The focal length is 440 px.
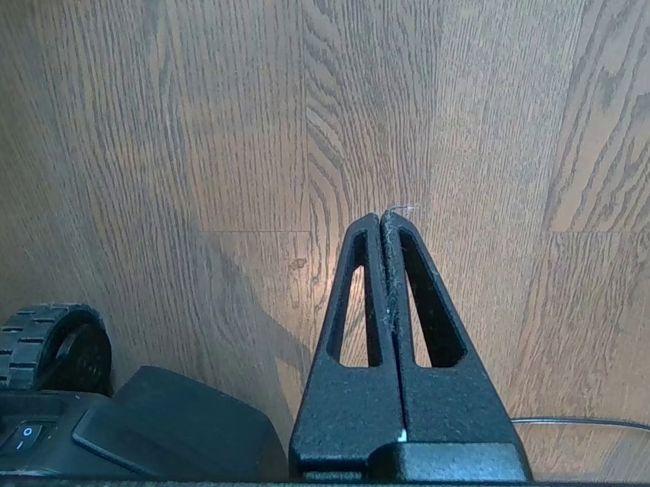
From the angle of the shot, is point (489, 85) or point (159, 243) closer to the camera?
point (489, 85)

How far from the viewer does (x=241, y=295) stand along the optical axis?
0.52m

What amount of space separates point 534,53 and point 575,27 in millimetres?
39

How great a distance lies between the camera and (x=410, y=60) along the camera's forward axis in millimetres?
404

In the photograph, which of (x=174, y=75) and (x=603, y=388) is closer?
(x=174, y=75)

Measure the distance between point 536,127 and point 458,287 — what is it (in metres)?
0.19

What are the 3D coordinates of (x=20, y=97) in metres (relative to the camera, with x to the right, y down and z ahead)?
(-0.297, -0.142, 0.443)

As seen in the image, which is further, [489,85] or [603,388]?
[603,388]

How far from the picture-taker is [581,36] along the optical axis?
0.39 meters

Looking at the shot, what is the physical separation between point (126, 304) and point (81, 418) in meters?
0.21

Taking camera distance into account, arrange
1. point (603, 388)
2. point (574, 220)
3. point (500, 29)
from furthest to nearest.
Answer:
point (603, 388) → point (574, 220) → point (500, 29)

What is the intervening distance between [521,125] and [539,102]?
0.03 metres

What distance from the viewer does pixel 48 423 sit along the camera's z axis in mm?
344

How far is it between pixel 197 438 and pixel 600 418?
0.50 metres

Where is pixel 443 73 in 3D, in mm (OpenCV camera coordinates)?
(110, -158, 406)

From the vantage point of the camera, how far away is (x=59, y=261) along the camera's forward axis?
1.700ft

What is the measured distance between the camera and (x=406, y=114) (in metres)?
0.42

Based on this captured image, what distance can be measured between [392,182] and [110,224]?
0.31 meters

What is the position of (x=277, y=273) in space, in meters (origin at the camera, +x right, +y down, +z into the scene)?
(-0.053, 0.034, 0.505)

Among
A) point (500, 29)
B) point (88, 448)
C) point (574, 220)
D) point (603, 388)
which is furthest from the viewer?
point (603, 388)

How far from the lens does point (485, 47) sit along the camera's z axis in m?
0.39

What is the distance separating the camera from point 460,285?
492mm

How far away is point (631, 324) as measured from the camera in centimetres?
50.0
